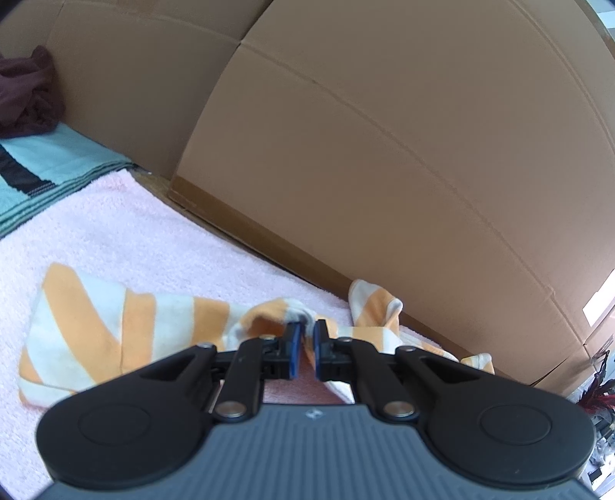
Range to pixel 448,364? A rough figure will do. 80 millimeters
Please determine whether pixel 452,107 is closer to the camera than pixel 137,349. no
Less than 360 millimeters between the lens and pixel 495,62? yes
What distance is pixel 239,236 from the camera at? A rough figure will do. 281 millimeters
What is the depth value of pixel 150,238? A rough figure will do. 195 millimeters
